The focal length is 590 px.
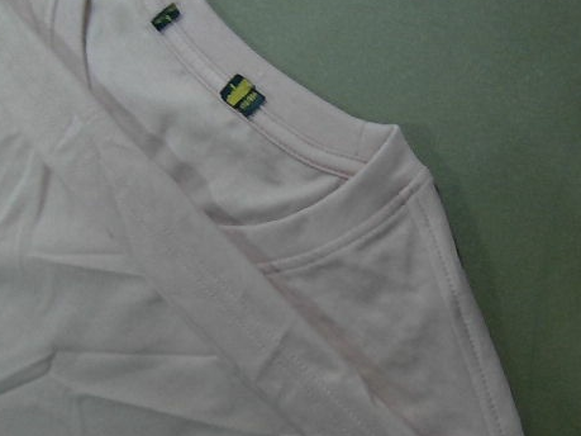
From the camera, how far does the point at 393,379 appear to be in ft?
0.704

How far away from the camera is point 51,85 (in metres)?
0.266

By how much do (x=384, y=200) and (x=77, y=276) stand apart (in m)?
0.135

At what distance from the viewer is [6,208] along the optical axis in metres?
0.267

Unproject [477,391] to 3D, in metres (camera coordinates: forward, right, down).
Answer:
(0.206, 0.067, 0.062)

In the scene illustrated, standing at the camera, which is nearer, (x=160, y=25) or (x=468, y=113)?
(x=468, y=113)

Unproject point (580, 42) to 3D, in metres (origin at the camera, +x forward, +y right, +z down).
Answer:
(0.206, 0.102, -0.062)

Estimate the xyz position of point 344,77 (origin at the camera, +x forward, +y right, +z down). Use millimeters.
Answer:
(229, 21, -54)

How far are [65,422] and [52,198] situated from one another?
97 millimetres

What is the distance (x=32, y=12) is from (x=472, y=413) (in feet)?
0.830

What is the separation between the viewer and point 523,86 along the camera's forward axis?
0.688 ft

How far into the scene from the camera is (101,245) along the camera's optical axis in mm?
251

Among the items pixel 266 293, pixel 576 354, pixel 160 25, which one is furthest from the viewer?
pixel 160 25

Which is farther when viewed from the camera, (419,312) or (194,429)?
(194,429)

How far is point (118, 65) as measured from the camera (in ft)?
0.843

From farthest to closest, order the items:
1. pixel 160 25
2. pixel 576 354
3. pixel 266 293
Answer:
pixel 160 25, pixel 266 293, pixel 576 354

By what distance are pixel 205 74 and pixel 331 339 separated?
0.390 ft

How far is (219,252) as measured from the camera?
0.235m

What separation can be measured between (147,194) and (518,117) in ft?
0.486

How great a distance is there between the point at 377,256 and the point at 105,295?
0.117 meters

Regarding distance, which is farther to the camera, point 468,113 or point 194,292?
point 194,292

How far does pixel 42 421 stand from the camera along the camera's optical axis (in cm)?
25.5

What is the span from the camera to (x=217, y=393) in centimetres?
23.3
